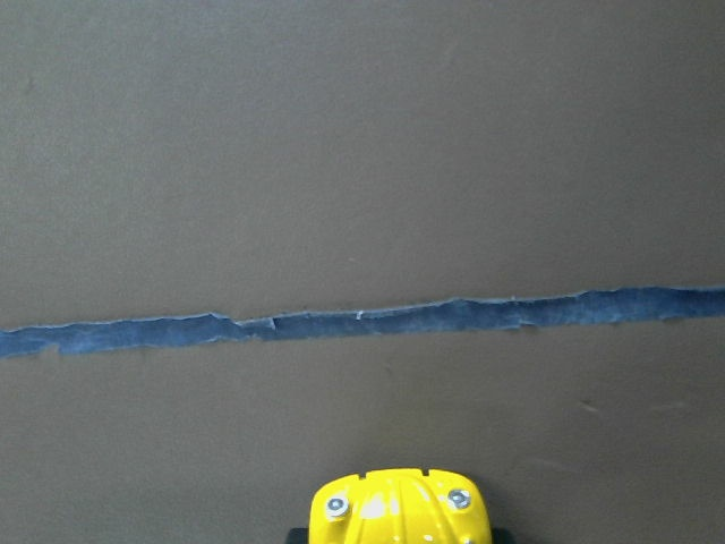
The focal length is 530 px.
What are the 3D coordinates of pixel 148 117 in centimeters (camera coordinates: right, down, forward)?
(-6.6, -4.9, 16.2)

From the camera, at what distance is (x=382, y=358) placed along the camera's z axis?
0.154 m

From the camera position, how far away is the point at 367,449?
15.4cm

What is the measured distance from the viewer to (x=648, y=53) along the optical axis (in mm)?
151

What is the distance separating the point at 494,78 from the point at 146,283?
121 millimetres

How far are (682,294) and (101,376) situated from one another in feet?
0.565

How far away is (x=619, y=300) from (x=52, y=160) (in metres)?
0.176

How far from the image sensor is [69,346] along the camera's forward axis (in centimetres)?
16.1

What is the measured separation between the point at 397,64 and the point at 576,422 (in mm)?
116

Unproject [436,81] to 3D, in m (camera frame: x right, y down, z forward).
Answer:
(0.022, -0.057, 0.156)

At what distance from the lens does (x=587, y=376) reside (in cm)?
15.0

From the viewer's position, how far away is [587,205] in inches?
5.96

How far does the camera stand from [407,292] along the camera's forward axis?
154 millimetres

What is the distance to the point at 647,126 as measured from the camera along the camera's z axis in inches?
5.94

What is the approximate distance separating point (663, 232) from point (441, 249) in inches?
2.47

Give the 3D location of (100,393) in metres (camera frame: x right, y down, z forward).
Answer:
(-0.080, 0.036, 0.160)

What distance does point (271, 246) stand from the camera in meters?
0.158

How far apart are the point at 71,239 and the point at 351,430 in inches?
4.08
